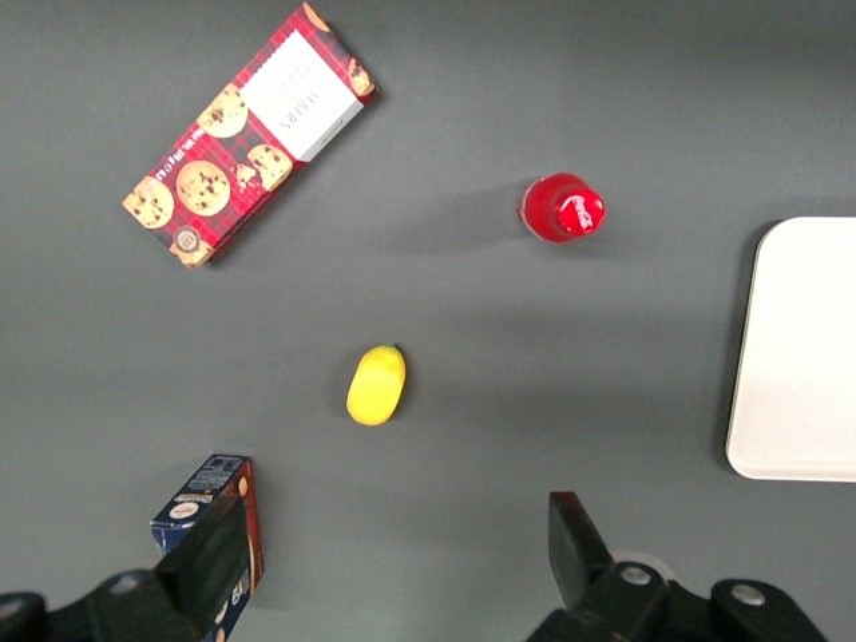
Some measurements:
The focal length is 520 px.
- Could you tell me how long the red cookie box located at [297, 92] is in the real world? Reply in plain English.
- In real life, the red cookie box located at [297, 92] is about 23.4 cm long.
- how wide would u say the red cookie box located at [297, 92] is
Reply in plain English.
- Width-wise, the red cookie box located at [297, 92] comes in at 8.7 cm.
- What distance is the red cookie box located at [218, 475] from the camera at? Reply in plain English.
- The photo places the red cookie box located at [218, 475] at a depth of 52.7 cm.
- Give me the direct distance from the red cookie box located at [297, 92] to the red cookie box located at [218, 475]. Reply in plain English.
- The red cookie box located at [218, 475] lies at a distance from the red cookie box located at [297, 92] of about 37.5 cm.
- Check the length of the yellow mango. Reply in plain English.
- The estimate for the length of the yellow mango is 8.0 cm.
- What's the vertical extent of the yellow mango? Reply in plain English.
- In this pose, the height of the yellow mango is 4.7 cm.
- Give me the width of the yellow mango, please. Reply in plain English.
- The real width of the yellow mango is roughly 4.7 cm.
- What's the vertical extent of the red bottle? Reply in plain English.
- In this pose, the height of the red bottle is 18.2 cm.
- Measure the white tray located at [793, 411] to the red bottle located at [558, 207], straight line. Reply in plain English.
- The distance separating the white tray located at [793, 411] and the red bottle located at [558, 207] is roughly 38.6 cm.
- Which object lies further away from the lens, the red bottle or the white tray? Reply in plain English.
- Comparing the white tray and the red bottle, the more distant object is the white tray.
